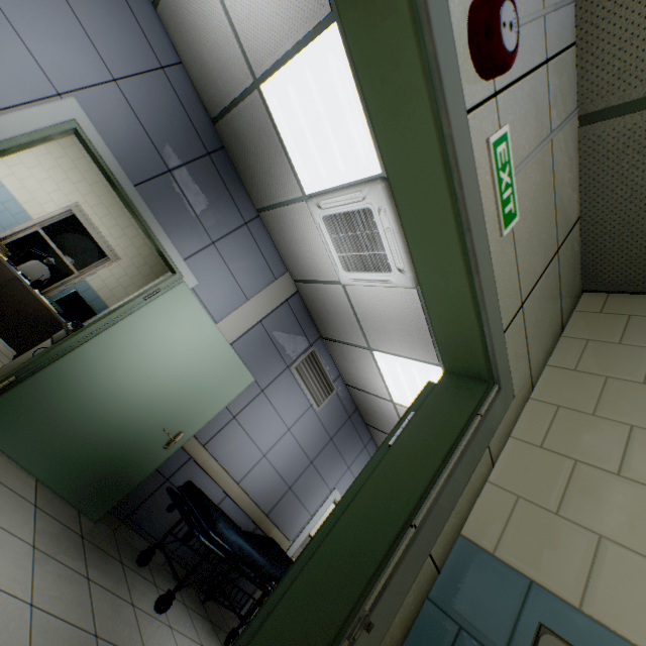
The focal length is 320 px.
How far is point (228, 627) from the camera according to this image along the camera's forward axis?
403 cm

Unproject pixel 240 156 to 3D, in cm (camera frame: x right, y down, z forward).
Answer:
(-90, -182, 353)

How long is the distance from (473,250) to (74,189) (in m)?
8.37

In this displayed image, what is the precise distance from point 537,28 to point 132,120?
3313 millimetres

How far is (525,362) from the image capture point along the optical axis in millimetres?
1525

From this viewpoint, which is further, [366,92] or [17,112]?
[17,112]

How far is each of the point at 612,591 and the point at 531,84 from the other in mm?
1712

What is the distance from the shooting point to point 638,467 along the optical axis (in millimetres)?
1200

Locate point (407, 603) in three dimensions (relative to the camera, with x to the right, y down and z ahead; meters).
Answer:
(0.28, 0.92, 1.06)

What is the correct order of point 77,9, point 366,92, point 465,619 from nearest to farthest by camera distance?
point 366,92, point 465,619, point 77,9

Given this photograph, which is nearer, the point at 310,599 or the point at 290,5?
the point at 310,599

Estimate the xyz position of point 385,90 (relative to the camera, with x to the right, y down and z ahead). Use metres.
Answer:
(0.17, -0.64, 0.89)

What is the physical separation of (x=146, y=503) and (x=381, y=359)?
315 cm

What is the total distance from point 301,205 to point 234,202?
952mm

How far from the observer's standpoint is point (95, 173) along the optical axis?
6.88 m

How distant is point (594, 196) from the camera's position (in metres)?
1.71

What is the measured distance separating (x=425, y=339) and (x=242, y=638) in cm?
278

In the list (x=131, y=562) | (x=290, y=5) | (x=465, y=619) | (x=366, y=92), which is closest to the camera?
(x=366, y=92)

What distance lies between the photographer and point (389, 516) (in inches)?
41.1

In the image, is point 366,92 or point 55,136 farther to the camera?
point 55,136

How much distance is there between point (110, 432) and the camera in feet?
10.2

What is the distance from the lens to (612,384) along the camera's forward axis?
4.91 ft

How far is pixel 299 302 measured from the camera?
4.58m
